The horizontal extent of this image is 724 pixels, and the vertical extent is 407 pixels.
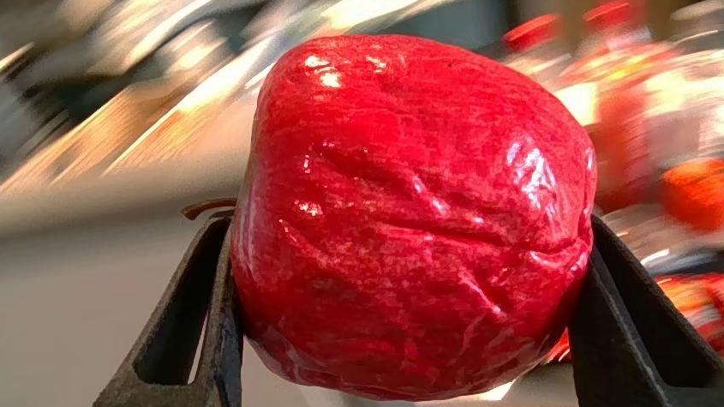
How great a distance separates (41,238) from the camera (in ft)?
1.091

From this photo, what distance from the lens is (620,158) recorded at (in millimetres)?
614

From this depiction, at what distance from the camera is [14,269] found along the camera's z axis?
0.352m

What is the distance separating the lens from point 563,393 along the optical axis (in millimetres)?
510

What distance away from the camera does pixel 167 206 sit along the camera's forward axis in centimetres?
32.0

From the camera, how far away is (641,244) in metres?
0.590

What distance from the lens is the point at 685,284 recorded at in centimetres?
51.6
